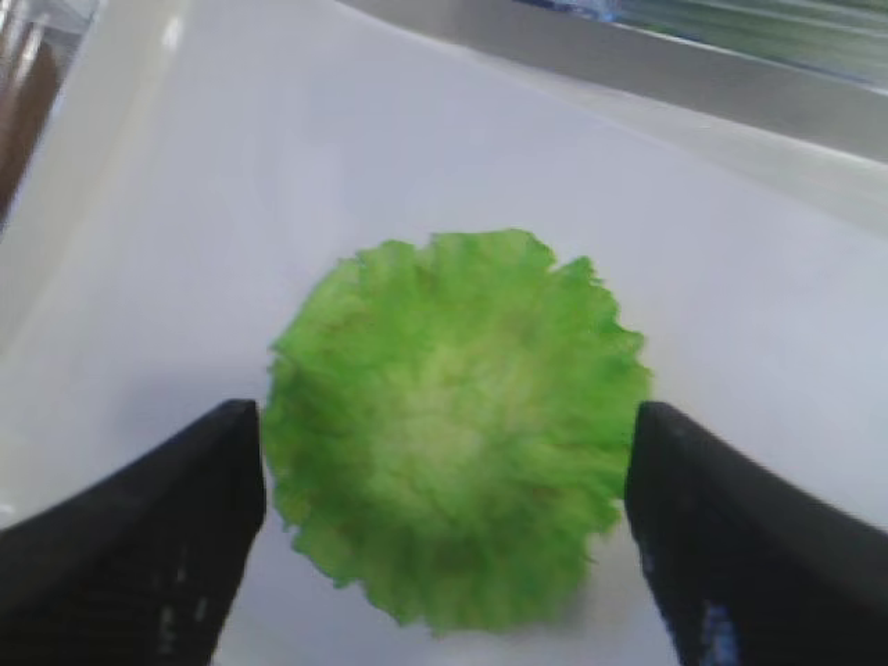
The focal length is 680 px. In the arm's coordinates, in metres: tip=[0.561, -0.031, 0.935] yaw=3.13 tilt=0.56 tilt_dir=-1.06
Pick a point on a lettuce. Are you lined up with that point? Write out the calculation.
Lettuce: at (461, 380)
Going straight down, the gripper lands at: (523, 424)
Offset right in the image ≈ -0.017 m
Offset up in the image ≈ 0.013 m
Image right, in the arm's axes = (cos(yaw), sin(yaw)) = (cos(3.13), sin(3.13)) = (-1.000, 0.012)
Image up, in the arm's axes = (-sin(yaw), cos(yaw)) = (-0.012, -1.000)
Move = offset right * image right + offset up * image up = -0.017 * (-1.000, 0.012) + 0.013 * (-0.012, -1.000) = (0.017, -0.013) m
New position = tip + move = (0.561, -0.031) + (0.017, -0.013) = (0.578, -0.044) m
Distance to move = sqrt(0.017^2 + (-0.013)^2) = 0.021 m
Lined up (within 0.02 m)? 0.021 >= 0.02, so no
